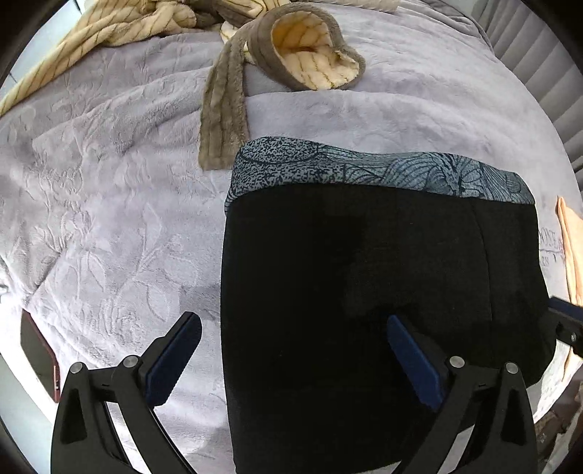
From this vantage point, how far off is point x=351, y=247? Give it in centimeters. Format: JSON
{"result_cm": 11.9}
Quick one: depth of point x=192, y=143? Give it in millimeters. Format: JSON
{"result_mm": 145}
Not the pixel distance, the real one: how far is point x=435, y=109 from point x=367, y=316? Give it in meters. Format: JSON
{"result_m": 0.193}
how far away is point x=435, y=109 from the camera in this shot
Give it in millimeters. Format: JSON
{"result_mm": 148}
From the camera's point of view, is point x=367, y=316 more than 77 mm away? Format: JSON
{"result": true}
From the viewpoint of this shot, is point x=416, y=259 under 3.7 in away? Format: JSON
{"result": false}
